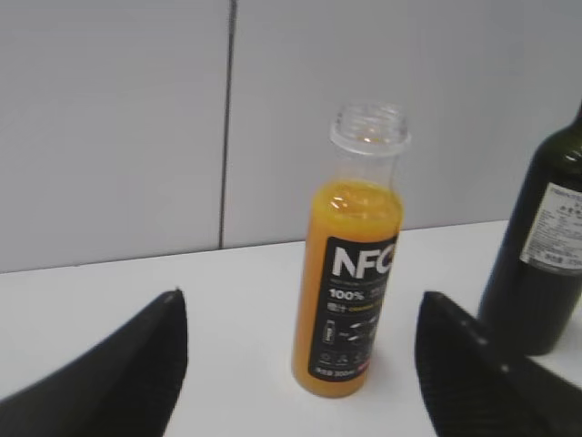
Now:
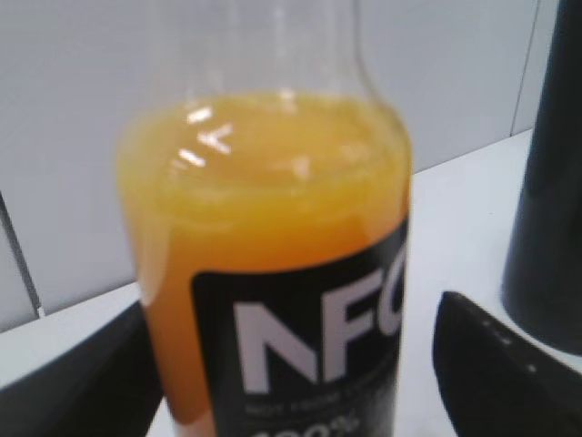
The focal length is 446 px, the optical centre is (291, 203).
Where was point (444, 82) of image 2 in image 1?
[499, 165]
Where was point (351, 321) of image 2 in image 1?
[367, 262]
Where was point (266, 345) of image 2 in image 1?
[342, 261]
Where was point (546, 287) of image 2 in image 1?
[496, 303]
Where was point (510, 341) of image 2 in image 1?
on the gripper
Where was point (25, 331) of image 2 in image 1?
[217, 254]
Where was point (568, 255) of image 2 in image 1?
[508, 287]
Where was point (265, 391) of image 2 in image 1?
[338, 275]
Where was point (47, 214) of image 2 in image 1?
[240, 197]
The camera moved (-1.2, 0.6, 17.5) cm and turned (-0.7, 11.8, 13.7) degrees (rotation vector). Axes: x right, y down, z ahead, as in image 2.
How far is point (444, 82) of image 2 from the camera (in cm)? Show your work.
Match in image 1: (499, 165)
Lens distortion: small
Without the rotation = (499, 165) rotated by (0.7, -11.8, -13.7) degrees = (382, 128)
Disparity in x = 382 - 444 = -62 px
Pixels from centre = 382 - 291 = 91 px
Depth = (focal length * move right - pixels from centre * move ahead) / disparity = (446 * (-1.2) - 91 * 17.5) / (-62) = (-535.2 - 1592.5) / (-62) = -2127.7 / (-62) = 34.3 cm
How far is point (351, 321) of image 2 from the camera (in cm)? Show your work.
Match in image 1: (367, 262)
Lens distortion: small
Without the rotation = (367, 262) rotated by (0.7, -11.8, -13.7) degrees = (286, 247)
Disparity in y = 247 - 321 = -74 px
Pixels from centre = 247 - 203 = 44 px
Depth = (focal length * move down - pixels from centre * move ahead) / disparity = (446 * 0.6 - 44 * 17.5) / (-74) = (267.6 - 770) / (-74) = -502.4 / (-74) = 6.8 cm
